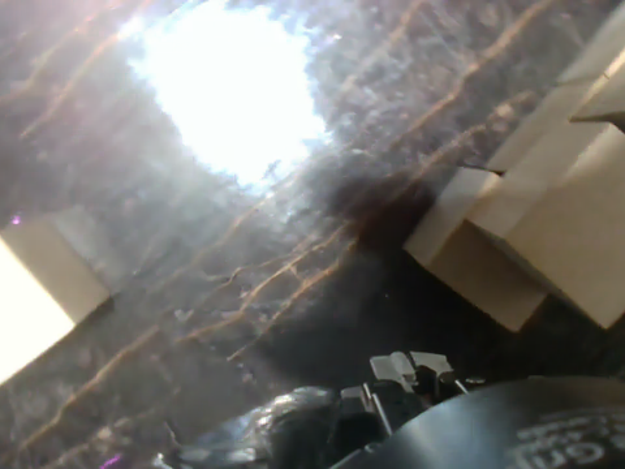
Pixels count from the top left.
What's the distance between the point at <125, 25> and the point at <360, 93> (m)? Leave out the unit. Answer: 0.113
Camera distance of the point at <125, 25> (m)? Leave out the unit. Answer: 0.272
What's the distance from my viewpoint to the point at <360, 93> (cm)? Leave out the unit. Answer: 28.1
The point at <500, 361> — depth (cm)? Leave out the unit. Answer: 30.4
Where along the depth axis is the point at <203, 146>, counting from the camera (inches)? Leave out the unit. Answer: 11.1
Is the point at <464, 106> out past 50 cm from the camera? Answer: no
